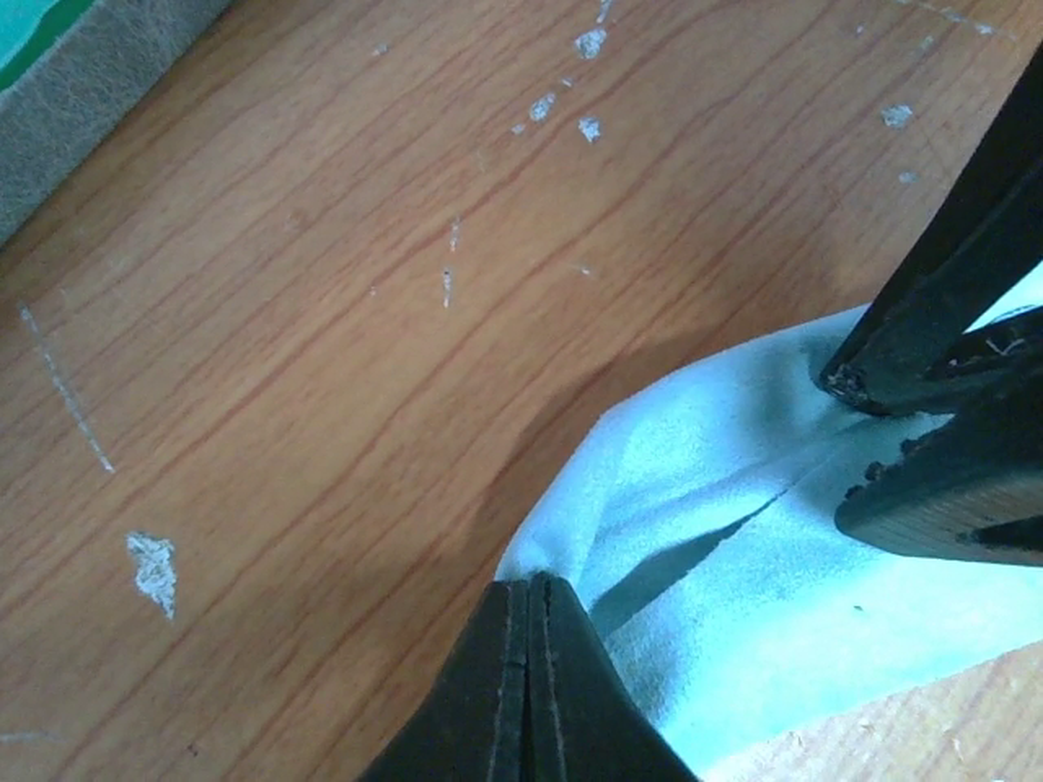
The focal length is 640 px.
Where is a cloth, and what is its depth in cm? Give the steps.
Location: (752, 623)
Endpoints: (686, 369), (827, 714)
Apparent span = sqrt((827 - 686)**2 + (714 - 369)**2) = 373 px
Physical span ~ 5.9 cm
Depth = focal length * physical span / apparent span = 640 * 5.9 / 373 = 10.1 cm
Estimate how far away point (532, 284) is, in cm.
10.7
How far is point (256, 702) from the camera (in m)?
0.094
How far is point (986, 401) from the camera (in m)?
0.067
